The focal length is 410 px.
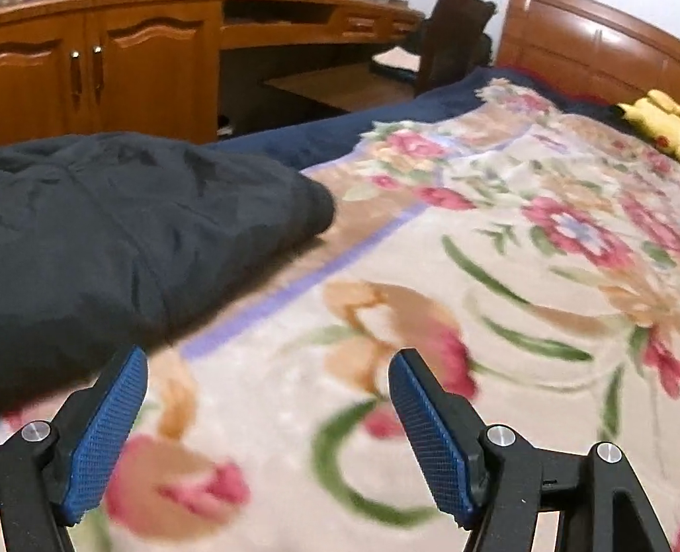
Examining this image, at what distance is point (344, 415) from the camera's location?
0.264 m

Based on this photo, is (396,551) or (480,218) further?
(480,218)

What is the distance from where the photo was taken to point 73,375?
0.698ft

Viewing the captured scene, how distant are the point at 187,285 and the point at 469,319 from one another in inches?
9.63

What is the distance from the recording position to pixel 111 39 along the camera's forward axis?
2.235 ft

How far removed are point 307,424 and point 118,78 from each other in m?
0.877

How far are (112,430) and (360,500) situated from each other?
0.596 ft

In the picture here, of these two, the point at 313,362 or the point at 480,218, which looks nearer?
the point at 313,362

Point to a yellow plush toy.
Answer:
(669,129)

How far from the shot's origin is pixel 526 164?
0.736m

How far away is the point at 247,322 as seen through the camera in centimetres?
31.0

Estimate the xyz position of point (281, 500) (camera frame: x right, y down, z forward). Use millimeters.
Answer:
(-28, 128, 205)

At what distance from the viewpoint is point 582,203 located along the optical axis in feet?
2.128

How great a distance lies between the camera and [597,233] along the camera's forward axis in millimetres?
568

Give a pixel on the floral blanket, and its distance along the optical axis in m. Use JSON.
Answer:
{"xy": [510, 308], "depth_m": 0.381}

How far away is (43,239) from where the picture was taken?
0.222 m

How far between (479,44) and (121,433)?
5.389 feet

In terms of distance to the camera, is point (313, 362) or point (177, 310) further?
point (313, 362)

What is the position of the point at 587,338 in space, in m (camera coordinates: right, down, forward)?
(0.263, 0.068, 0.368)
